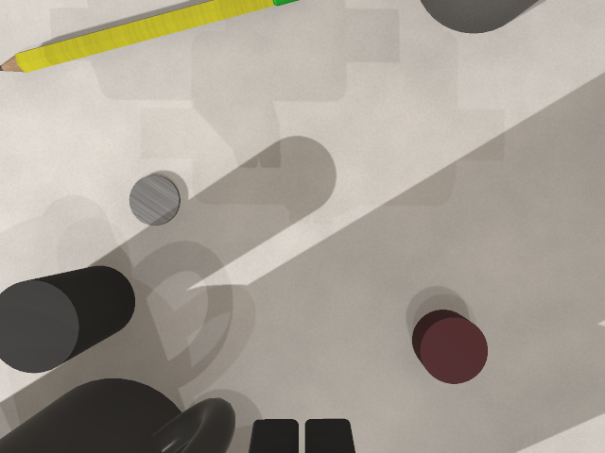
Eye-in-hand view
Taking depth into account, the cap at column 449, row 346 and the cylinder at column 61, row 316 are 13.2cm apart.
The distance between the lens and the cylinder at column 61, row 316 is 14.2cm.
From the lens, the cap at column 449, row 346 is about 16.8cm away.
